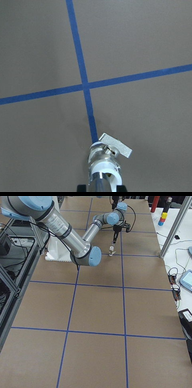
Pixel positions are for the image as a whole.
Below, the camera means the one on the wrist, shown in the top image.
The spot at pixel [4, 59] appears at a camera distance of 28.2 centimetres.
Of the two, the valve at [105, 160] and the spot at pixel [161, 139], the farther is the spot at pixel [161, 139].
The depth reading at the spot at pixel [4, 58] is 28.2 centimetres.
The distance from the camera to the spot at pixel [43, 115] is 29.3 centimetres.
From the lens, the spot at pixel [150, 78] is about 29.6 centimetres away.
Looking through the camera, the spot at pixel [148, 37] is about 29.0 centimetres away.
